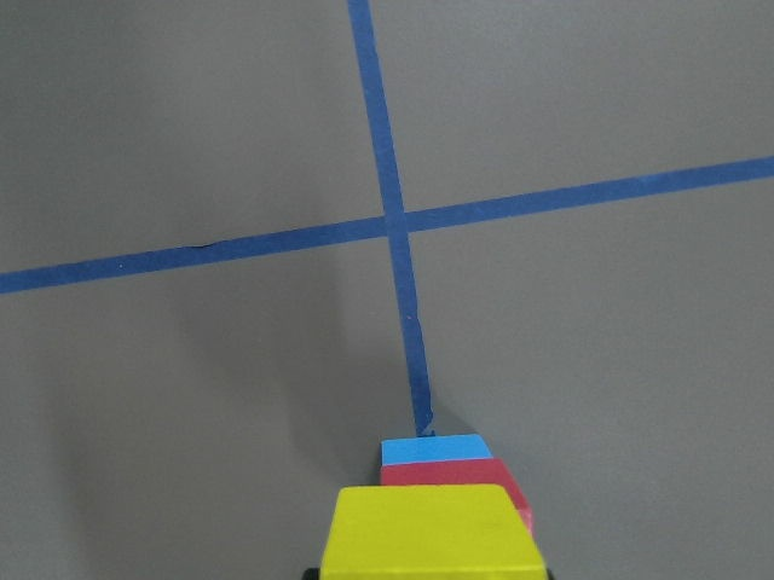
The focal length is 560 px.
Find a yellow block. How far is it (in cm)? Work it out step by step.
Pixel: (406, 532)
Edges: (330, 532), (527, 532)
Span in pixels = 527 - 330 = 197 px
Physical span ≈ 5.1 cm
Distance = focal length × physical span / span in pixels = 560 × 5.1 / 197 = 14.5 cm
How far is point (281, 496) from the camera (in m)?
0.286
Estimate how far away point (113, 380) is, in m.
0.280
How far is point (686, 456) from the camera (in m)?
0.286
